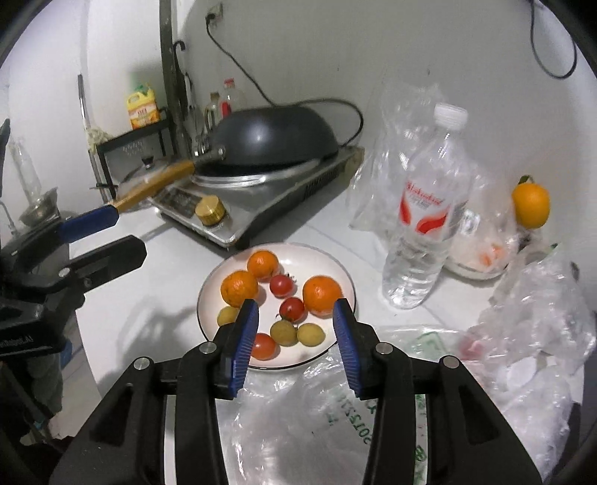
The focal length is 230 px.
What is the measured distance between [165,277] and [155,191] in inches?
6.37

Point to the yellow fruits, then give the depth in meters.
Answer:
(284,332), 0.213 meters

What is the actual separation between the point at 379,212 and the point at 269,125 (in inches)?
9.98

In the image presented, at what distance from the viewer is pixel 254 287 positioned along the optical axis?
0.249 m

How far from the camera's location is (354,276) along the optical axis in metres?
0.305

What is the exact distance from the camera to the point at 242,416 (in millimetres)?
164

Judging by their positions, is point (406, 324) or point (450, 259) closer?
point (406, 324)

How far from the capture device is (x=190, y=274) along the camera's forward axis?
322 millimetres

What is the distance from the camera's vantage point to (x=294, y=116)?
405mm

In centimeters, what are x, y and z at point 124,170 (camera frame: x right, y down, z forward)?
(-85.5, -36.7, 87.4)

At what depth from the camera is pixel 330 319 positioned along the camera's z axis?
9.45 inches

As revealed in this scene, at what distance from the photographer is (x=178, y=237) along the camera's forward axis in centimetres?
40.0

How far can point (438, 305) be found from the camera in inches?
9.86

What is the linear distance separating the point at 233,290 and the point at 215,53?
0.902m

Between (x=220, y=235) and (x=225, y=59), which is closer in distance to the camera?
(x=220, y=235)

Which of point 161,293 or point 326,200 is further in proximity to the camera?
point 326,200

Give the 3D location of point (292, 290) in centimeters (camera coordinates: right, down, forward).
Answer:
(-0.3, 5.8, 27.9)

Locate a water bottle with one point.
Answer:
(425,208)

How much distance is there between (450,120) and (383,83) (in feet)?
1.286
